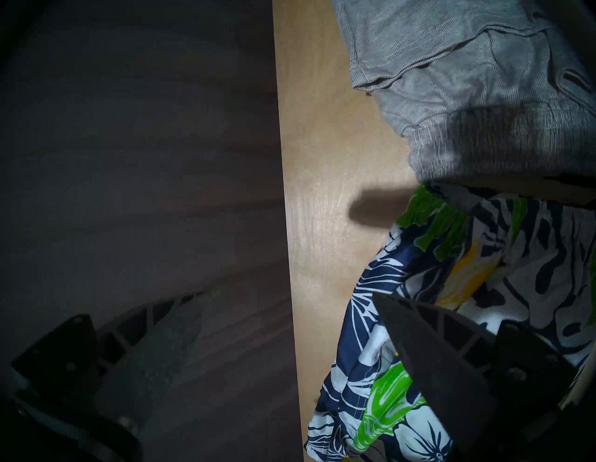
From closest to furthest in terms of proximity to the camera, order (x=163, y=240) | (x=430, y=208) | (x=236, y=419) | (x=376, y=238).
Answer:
(x=430, y=208) < (x=376, y=238) < (x=163, y=240) < (x=236, y=419)

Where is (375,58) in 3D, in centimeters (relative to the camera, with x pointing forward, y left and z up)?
(17.6, -7.0, 14.8)

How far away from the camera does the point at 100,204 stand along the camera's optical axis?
1.800 feet

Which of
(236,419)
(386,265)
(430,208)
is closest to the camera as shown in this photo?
(430,208)

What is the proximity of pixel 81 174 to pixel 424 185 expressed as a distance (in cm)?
75.1

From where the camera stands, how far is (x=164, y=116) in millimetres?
634

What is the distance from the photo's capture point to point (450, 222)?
0.149 metres

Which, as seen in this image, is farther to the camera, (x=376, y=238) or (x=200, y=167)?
(x=200, y=167)

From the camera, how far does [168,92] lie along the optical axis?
2.063ft

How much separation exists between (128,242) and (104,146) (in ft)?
0.908

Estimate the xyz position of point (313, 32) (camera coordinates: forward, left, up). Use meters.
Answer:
(0.236, -0.022, 0.232)

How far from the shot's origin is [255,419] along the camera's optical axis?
3.190 ft

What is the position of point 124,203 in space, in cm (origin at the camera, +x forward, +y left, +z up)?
(59.2, 48.3, 7.3)

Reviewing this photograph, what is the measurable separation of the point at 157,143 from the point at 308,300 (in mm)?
644

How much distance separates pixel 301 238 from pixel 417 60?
0.227 meters

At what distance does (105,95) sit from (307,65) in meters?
0.614

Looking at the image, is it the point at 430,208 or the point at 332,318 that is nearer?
the point at 430,208

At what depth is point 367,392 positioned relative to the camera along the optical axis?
196 millimetres

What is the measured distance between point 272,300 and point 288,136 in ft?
2.773

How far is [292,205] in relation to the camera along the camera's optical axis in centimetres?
30.7

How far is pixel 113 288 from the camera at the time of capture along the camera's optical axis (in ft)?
1.919

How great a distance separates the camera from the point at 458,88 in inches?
5.51

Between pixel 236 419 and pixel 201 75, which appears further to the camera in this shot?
pixel 236 419
